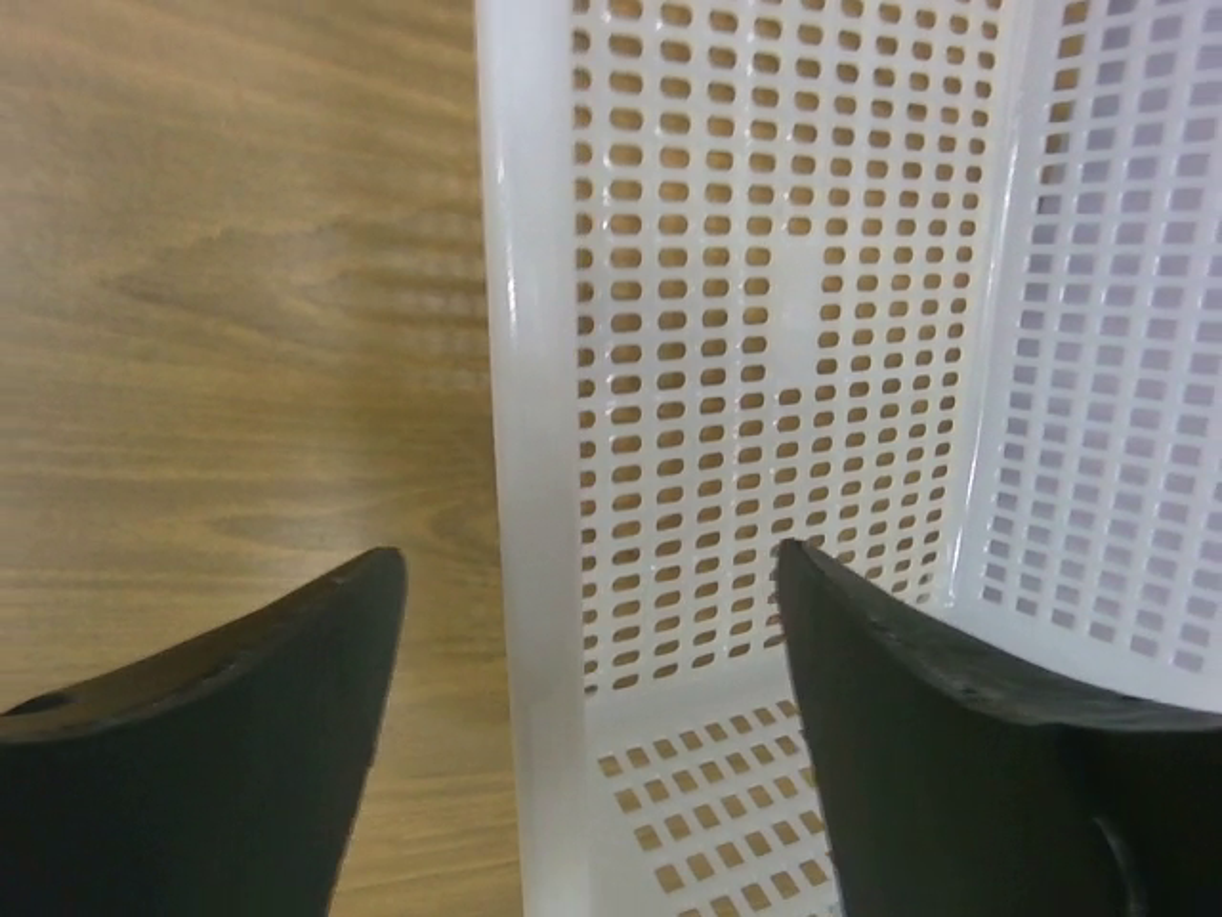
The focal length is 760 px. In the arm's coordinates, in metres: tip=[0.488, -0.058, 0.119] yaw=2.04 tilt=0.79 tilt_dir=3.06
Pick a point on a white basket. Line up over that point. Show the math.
White basket: at (884, 310)
Going straight down, the gripper lands at: (460, 471)
Offset right in the image ≈ 0.160 m
Offset up in the image ≈ 0.043 m
Image right, in the arm's axes = (cos(yaw), sin(yaw)) = (cos(2.04), sin(2.04)) = (-0.452, 0.892)
Image up, in the arm's axes = (-sin(yaw), cos(yaw)) = (-0.892, -0.452)
Move = offset right * image right + offset up * image up = 0.160 * (-0.452, 0.892) + 0.043 * (-0.892, -0.452) = (-0.111, 0.123) m
Goal = tip + move = (0.488, -0.058) + (-0.111, 0.123) = (0.377, 0.065) m
Distance to move = sqrt((-0.111)^2 + 0.123^2) = 0.166 m
Lined up to begin with (within 0.02 m)? 0.166 >= 0.02, so no
